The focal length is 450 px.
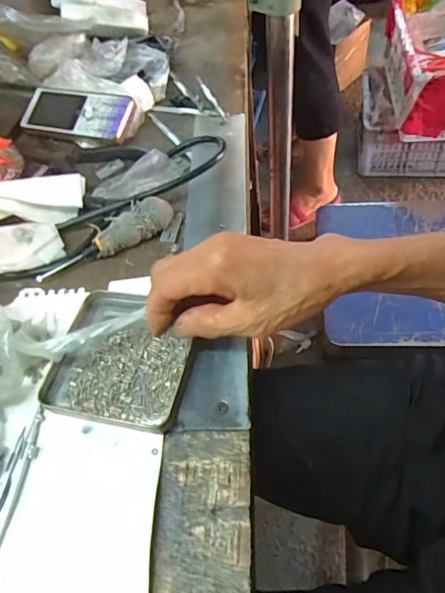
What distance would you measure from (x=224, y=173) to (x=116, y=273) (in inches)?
5.61

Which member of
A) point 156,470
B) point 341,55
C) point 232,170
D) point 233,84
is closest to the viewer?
point 156,470

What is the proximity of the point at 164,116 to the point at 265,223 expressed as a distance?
801 mm

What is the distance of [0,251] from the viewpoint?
37.0cm

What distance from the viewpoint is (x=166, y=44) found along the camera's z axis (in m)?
0.579

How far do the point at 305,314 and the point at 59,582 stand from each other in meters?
0.199

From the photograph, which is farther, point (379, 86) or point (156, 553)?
point (379, 86)

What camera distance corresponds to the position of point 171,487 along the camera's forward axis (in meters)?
0.271

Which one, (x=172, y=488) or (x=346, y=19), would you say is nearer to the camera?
(x=172, y=488)

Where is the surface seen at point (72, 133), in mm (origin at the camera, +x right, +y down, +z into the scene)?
(-159, -172, 477)

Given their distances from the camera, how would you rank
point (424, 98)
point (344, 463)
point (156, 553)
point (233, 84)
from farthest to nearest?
1. point (424, 98)
2. point (233, 84)
3. point (344, 463)
4. point (156, 553)

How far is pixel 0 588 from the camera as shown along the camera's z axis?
24.8 centimetres

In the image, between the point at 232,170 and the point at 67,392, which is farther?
the point at 232,170

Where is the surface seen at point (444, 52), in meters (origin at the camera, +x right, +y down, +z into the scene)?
(0.636, -0.702, 1.297)

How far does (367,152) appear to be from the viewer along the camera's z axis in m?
1.345

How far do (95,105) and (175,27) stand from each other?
24.4 centimetres

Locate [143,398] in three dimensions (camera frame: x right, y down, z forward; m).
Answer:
(-0.052, 0.067, 0.297)

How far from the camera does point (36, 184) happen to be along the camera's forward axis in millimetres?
405

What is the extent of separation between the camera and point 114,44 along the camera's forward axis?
20.42 inches

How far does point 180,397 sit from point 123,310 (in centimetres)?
8.9

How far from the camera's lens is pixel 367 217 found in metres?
1.126

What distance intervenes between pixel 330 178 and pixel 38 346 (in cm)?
108.2

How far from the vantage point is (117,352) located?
32.3cm
